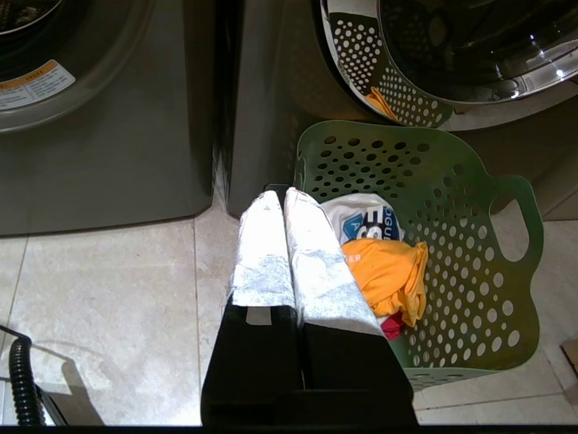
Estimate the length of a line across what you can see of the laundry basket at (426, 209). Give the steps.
Real size ≈ 37.5 cm
Endpoints: (376, 125), (519, 365)
Apparent size = √((519 − 376)² + (365 − 125)²) = 279 px
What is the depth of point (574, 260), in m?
0.892
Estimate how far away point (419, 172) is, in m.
0.683
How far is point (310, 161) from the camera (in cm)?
65.9
